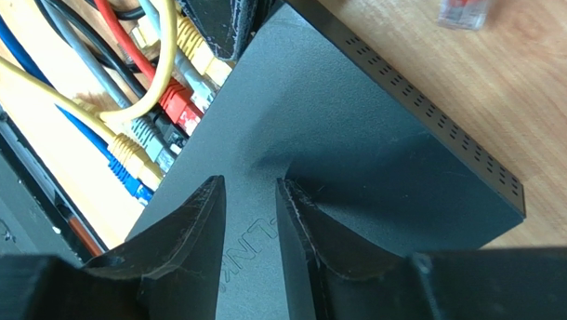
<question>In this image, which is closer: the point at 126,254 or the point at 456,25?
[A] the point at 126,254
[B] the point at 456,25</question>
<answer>[A] the point at 126,254</answer>
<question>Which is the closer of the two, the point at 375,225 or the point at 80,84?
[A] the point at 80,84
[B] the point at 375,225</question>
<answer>[B] the point at 375,225</answer>
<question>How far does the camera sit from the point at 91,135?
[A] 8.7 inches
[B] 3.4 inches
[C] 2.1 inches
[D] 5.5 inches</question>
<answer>[A] 8.7 inches</answer>
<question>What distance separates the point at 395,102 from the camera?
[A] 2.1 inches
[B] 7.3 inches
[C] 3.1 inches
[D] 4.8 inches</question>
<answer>[D] 4.8 inches</answer>
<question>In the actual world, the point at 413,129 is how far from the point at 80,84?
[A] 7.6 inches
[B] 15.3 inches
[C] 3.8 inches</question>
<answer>[A] 7.6 inches</answer>
